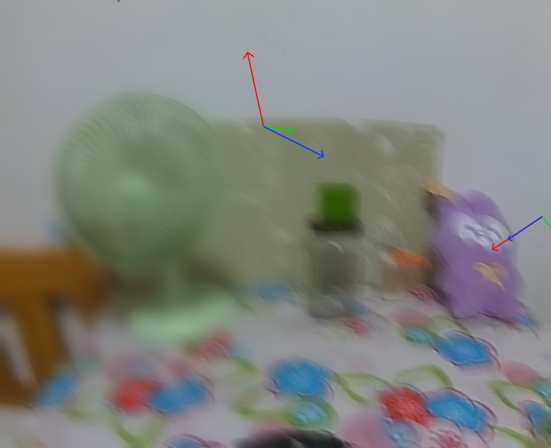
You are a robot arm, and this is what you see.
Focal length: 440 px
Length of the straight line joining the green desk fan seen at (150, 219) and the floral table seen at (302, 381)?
around 25.6 cm
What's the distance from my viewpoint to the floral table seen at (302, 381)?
around 45.4 cm
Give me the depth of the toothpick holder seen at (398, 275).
around 65.0 cm
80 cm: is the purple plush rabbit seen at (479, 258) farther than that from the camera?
no
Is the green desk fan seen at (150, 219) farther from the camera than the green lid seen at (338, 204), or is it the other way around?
the green lid
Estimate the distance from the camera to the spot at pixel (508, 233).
around 63.5 cm
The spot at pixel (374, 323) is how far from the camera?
around 59.3 cm
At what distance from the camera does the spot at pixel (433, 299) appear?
around 67.0 cm
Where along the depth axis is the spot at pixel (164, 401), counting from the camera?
around 43.0 cm
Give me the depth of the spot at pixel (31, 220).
around 73.0 cm
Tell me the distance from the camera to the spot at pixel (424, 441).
around 34.1 cm
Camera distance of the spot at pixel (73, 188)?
around 49.5 cm
